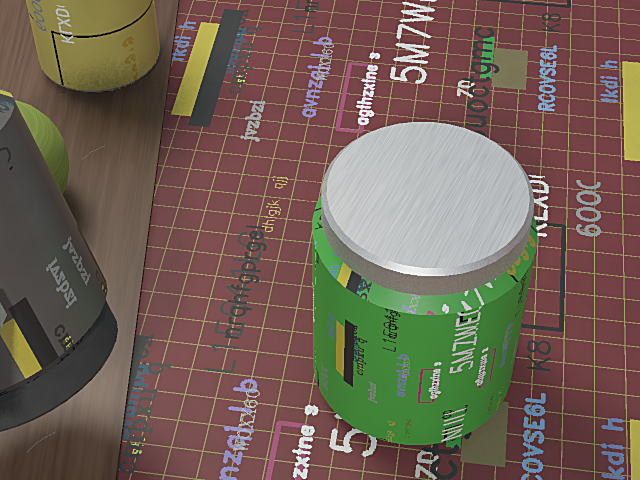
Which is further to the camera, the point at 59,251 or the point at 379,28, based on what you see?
the point at 379,28

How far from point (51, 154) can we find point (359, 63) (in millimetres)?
194

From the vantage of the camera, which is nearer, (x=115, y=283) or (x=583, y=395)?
(x=583, y=395)

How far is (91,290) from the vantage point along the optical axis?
46.2 cm

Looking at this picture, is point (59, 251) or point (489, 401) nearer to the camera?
point (59, 251)

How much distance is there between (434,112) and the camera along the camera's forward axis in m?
0.672

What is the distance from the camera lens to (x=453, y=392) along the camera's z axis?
50.2 centimetres

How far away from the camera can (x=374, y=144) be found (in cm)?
49.3

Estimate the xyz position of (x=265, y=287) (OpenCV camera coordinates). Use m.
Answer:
(-0.026, 0.022, 0.592)

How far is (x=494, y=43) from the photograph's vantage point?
27.93 inches

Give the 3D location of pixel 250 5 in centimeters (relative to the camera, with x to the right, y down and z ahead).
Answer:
(-4.0, -13.6, 73.2)

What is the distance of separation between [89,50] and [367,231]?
0.824 feet

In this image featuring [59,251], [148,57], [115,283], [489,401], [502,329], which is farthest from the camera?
[148,57]

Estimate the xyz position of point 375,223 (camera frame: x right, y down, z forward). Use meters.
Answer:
(0.020, -0.006, 0.465)

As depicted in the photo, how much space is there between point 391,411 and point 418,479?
0.034m

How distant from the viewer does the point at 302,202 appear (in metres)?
0.628

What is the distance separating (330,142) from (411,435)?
19.1 cm

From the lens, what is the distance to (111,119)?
664 mm

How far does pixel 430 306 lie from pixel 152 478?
0.147 meters

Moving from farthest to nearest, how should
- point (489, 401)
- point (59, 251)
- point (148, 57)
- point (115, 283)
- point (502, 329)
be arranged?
point (148, 57)
point (115, 283)
point (489, 401)
point (502, 329)
point (59, 251)

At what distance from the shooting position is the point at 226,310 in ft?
1.912

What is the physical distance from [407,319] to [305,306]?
0.411ft

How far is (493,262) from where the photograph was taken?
1.493ft
